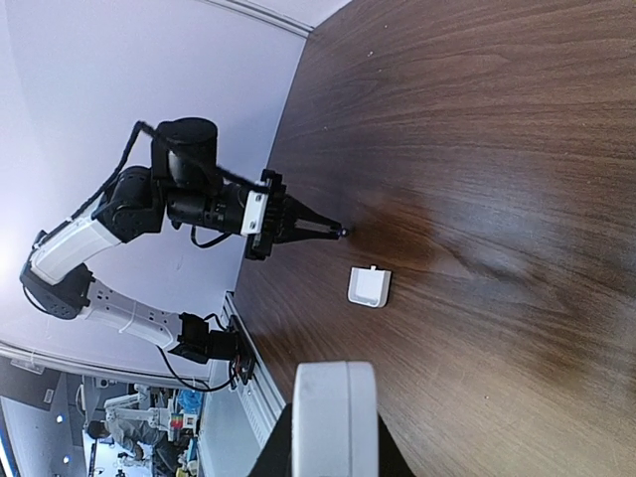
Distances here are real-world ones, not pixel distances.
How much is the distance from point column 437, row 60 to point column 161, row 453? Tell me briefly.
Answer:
About 391.7 centimeters.
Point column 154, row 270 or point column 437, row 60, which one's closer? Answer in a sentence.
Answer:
Point column 437, row 60 is nearer.
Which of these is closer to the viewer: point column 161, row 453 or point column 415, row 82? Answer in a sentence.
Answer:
The closer one is point column 415, row 82.
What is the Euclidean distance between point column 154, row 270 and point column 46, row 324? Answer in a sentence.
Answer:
I get 35.9 centimeters.
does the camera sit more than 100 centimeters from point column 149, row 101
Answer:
No.
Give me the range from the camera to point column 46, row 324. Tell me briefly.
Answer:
Depth: 66.0 centimeters.
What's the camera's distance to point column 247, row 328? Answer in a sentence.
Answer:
That's 66.7 centimeters.
